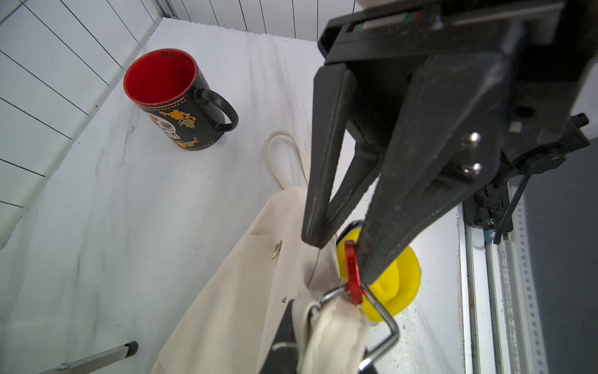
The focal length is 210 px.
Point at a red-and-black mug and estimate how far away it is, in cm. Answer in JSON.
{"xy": [167, 87], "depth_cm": 34.1}
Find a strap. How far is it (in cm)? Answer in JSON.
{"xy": [281, 133], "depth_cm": 38.6}
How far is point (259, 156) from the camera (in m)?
0.371
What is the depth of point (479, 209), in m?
0.336
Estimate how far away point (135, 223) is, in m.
0.327
